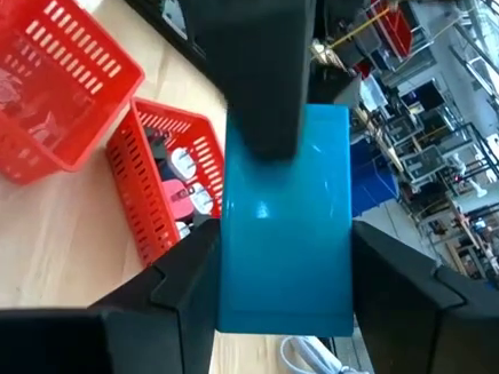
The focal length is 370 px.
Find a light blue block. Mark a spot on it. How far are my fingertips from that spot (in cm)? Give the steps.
Where the fingertips would meet: at (280, 233), depth ≈ 10.9 cm
Light blue block: at (286, 207), depth ≈ 9.5 cm
Ahead = object depth − fingertip depth = 9.5 − 10.9 = -1.4 cm
Right of the fingertips ≈ 0.0 cm
Down from the fingertips ≈ -0.9 cm
Total distance = √(ahead² + right² + down²) = √((-1.4)² + 0.0² + (-0.9)²) = 1.7 cm
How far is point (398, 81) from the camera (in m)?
5.106
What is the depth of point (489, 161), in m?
4.765
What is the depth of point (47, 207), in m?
0.263
